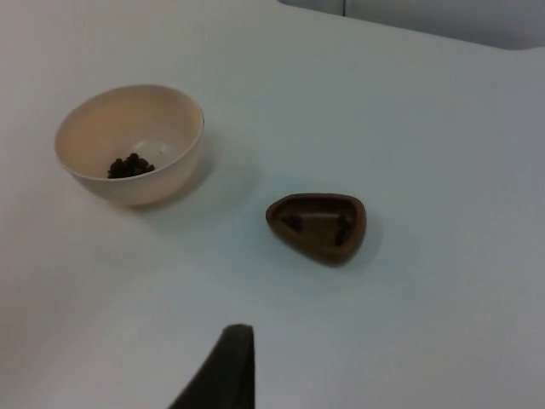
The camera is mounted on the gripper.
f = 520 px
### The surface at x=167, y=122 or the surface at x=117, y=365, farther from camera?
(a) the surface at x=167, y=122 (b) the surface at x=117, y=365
a

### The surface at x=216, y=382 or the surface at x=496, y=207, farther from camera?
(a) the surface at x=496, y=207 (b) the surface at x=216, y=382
a

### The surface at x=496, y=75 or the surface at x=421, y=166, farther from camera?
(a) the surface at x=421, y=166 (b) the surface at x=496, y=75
b

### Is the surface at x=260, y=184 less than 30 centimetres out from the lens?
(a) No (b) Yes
a

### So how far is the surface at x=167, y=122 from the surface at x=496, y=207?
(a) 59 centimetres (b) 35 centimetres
b

